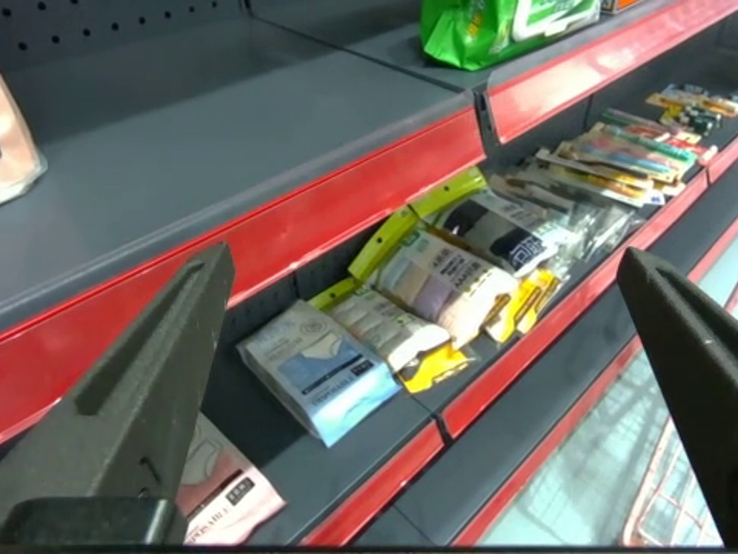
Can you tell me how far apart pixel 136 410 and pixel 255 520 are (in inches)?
20.01

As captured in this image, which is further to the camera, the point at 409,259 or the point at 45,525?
the point at 409,259

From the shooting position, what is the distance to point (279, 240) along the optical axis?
0.28 meters

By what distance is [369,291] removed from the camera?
0.78 m

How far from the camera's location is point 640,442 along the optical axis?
1118 millimetres

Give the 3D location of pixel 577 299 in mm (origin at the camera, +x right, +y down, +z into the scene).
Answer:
(329, 36, 785)

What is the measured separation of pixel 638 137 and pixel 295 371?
93.1cm

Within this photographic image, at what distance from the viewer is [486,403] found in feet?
2.25

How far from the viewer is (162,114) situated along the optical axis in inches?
14.07

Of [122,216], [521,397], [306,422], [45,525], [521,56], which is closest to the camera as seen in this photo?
[45,525]

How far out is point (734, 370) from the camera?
0.280 feet

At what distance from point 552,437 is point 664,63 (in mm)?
1043

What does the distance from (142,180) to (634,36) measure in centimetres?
45.7

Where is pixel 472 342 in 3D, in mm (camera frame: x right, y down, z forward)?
(148, 94, 717)

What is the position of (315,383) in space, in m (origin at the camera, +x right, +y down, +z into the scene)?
(-0.065, 0.133, 0.627)

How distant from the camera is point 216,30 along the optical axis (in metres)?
0.51

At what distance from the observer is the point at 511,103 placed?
37.4 cm

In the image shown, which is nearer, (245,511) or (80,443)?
(80,443)

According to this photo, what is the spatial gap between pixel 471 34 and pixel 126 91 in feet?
0.86

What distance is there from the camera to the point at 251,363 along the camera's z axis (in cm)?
69.8

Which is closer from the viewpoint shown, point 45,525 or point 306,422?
point 45,525

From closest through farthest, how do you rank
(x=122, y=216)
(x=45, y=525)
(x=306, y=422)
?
(x=45, y=525) → (x=122, y=216) → (x=306, y=422)

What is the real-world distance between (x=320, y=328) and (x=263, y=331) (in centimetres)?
8.1
